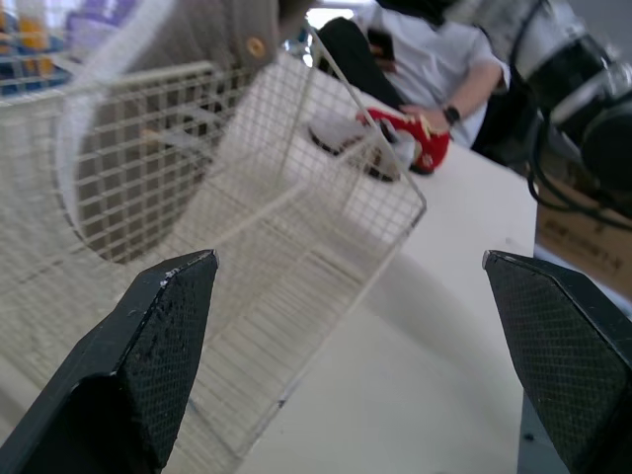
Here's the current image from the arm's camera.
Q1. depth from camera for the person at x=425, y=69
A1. 109 cm

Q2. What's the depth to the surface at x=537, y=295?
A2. 8 cm

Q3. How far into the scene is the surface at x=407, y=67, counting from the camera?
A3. 110 cm

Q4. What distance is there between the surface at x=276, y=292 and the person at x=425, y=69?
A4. 96 cm

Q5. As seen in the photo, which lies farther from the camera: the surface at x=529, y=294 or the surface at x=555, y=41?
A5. the surface at x=555, y=41

